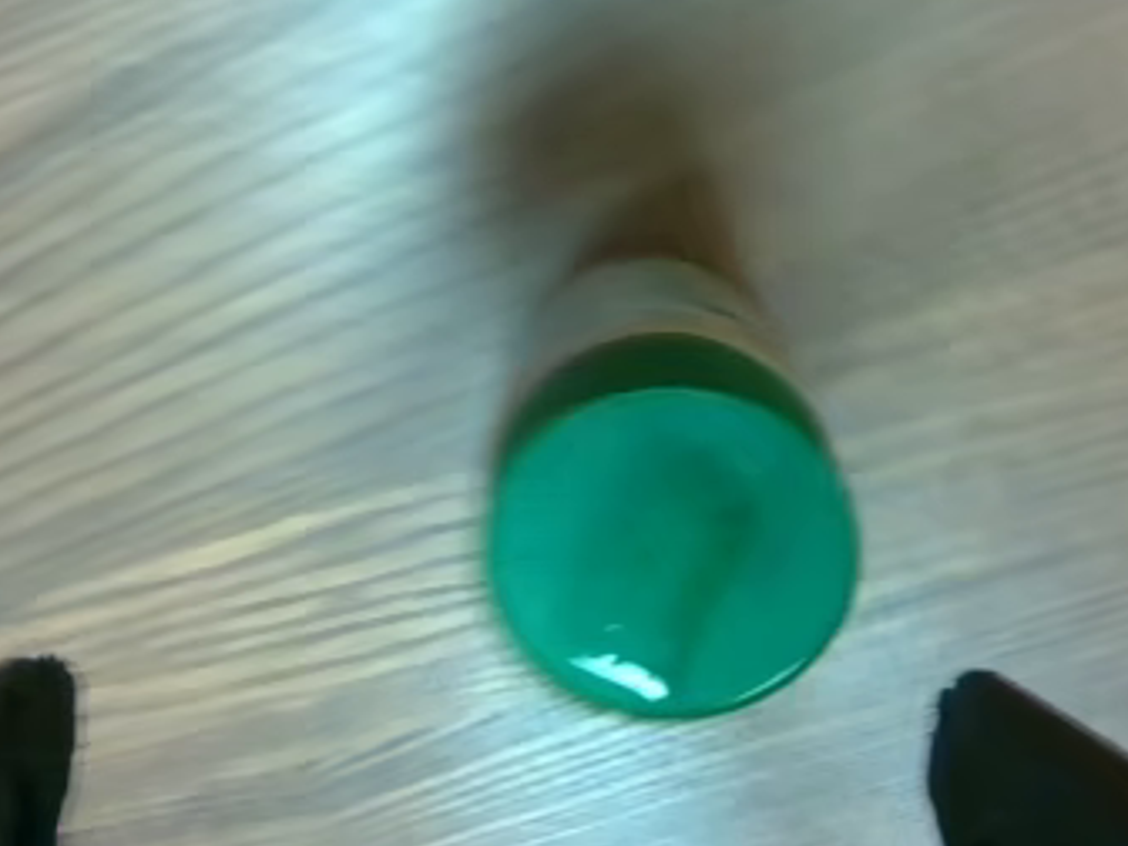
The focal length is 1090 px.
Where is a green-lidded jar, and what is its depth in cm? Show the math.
Pixel: (673, 515)
Edges: (495, 488), (844, 488)
Span in the image = 844 − 495 = 349 px
Actual span ≈ 5.8 cm
Depth = focal length × actual span / span in the image = 1090 × 5.8 / 349 = 18.1 cm
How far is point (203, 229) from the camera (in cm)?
26.3
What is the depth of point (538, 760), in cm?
30.5
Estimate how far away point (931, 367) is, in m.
0.261
